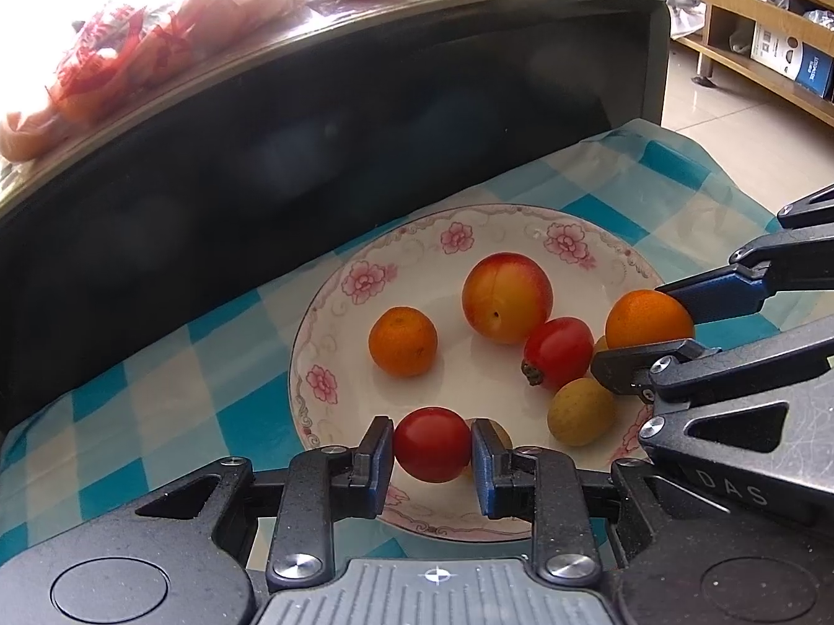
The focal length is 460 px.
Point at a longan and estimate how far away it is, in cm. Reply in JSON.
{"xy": [580, 411], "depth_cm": 16.9}
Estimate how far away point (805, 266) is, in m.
0.106
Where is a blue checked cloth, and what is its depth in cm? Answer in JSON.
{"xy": [127, 399], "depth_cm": 23.7}
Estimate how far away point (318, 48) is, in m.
0.187
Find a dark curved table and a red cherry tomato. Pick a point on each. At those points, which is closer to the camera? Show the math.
Dark curved table: pixel (252, 151), depth ~ 21.4 cm
Red cherry tomato: pixel (432, 443), depth ~ 13.5 cm
Depths: 13.5 < 21.4
Closer to the camera: red cherry tomato
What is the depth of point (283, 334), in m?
0.252
